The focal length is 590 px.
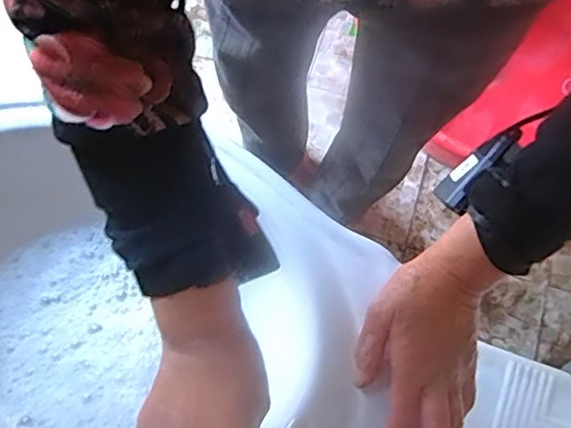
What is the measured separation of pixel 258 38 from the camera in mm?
720

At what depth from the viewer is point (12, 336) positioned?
54.3cm

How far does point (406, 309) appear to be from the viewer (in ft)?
1.43

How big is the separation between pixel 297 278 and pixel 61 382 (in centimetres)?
23.4

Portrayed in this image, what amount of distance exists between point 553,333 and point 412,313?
921 mm

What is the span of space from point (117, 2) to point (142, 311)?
0.30 meters

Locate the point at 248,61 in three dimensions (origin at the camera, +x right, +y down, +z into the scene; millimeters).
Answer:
(-45, -185, 737)

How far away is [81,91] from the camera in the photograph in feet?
1.06

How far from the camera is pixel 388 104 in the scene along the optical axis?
27.61 inches

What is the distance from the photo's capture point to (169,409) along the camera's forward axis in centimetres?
37.5

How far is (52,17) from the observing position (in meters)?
0.31

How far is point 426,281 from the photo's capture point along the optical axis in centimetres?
43.7

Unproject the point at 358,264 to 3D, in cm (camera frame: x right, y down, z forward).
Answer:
(5.9, 4.2, 48.1)

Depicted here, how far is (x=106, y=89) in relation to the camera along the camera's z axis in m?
0.32

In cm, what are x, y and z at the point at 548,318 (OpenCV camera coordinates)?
(55.0, 22.0, 123.1)
